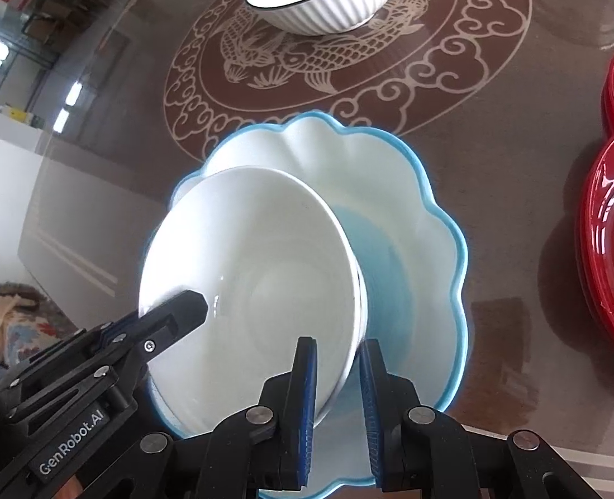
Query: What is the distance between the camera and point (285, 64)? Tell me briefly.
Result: From the viewpoint of this photo, point (285, 64) is 24.4 centimeters away.
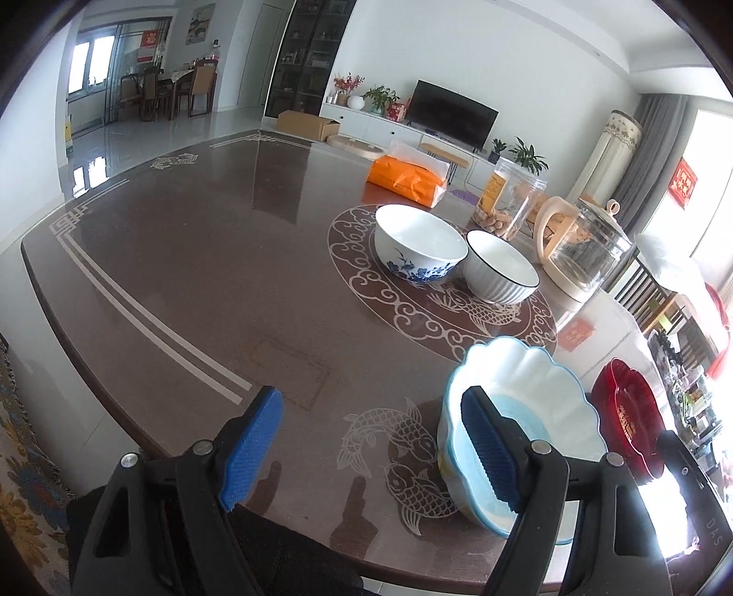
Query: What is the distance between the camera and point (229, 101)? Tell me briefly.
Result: From the viewpoint of this photo, point (229, 101) is 296.4 centimeters away.
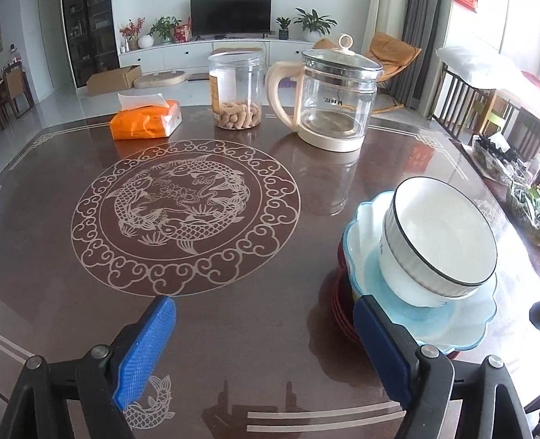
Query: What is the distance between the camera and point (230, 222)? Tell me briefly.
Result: From the viewpoint of this photo, point (230, 222) is 33.7 centimeters away.
